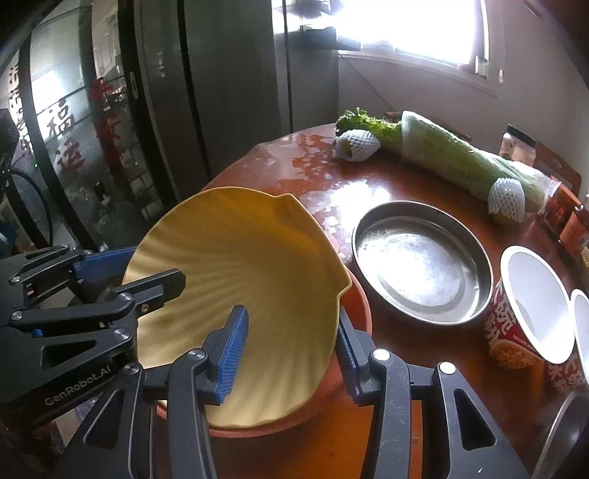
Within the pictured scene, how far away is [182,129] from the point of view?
988mm

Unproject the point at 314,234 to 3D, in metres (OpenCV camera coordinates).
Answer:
(0.014, -0.010, 0.134)

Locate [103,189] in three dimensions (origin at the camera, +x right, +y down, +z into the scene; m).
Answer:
(-1.033, -0.348, 0.905)

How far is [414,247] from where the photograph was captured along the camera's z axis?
19.6 centimetres

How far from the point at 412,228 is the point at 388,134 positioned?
0.196m

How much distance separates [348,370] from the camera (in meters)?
0.077

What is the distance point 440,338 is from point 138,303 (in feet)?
0.636

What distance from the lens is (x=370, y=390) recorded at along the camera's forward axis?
6.3 cm

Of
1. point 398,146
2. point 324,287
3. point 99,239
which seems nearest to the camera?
point 324,287

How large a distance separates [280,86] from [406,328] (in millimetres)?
817

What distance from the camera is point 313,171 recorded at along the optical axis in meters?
0.308

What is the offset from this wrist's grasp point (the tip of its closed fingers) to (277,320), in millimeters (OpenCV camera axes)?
(-9, 3, 1)

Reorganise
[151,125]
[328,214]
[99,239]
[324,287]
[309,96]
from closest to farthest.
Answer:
[324,287]
[328,214]
[309,96]
[99,239]
[151,125]

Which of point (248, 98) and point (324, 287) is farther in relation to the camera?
point (248, 98)

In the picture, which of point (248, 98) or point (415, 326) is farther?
point (248, 98)

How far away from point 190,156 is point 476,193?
1.275 m

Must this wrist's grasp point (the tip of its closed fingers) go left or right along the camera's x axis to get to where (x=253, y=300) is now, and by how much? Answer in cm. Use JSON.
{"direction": "left", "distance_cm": 2.5}

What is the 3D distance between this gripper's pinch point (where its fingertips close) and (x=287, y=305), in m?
0.007

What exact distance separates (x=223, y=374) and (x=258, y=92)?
0.873 meters

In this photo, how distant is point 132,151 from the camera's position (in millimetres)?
1129

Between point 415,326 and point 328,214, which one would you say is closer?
point 415,326

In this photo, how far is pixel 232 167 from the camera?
332 mm

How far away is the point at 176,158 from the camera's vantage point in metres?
1.181

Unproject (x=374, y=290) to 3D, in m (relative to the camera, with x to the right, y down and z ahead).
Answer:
(0.056, 0.025, 0.144)

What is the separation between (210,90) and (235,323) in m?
1.021

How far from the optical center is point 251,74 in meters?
0.629

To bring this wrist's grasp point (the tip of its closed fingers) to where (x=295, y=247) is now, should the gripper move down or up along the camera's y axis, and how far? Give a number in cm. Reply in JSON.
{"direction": "up", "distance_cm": 3.9}
